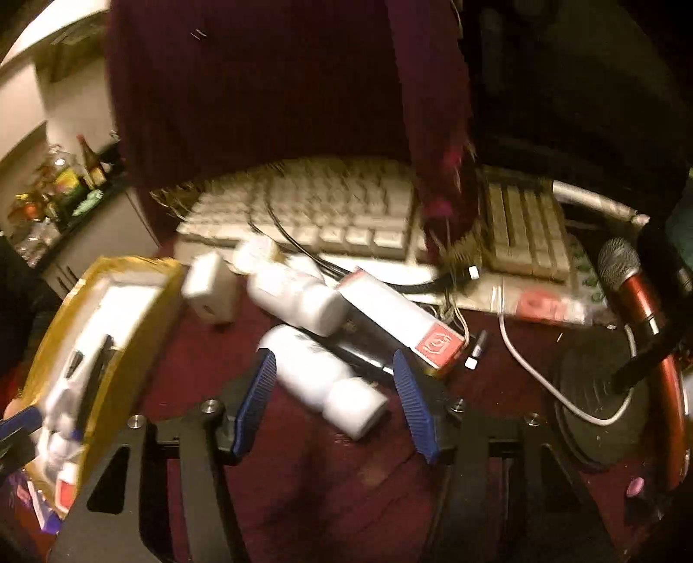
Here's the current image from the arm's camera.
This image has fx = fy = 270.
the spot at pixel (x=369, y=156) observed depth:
26.6 centimetres
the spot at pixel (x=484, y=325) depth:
16.6 centimetres
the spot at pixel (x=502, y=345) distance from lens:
15.3 centimetres
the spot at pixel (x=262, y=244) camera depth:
21.8 centimetres
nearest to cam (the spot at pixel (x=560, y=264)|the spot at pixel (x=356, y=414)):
the spot at pixel (x=356, y=414)
